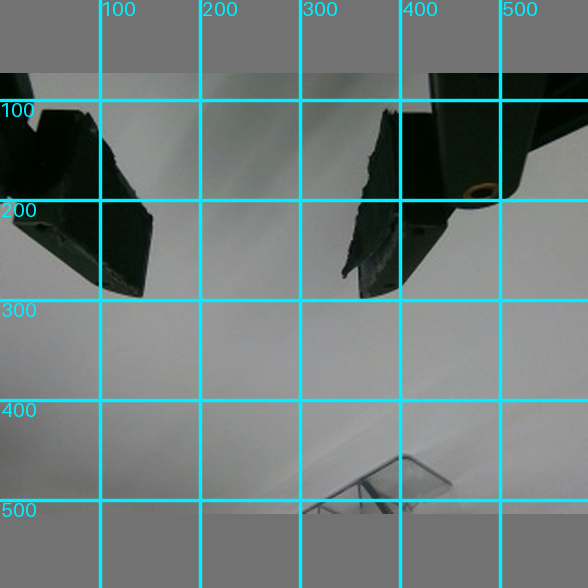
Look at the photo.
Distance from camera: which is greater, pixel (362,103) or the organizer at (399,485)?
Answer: organizer at (399,485)
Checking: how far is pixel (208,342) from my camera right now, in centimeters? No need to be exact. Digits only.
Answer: 23
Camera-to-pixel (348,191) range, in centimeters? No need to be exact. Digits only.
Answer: 18
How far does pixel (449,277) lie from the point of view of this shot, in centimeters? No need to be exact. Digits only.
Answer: 20
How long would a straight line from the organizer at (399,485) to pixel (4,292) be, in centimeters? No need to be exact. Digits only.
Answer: 28
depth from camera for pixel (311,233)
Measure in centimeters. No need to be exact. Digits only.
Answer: 19
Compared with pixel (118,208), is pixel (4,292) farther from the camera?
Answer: Yes.
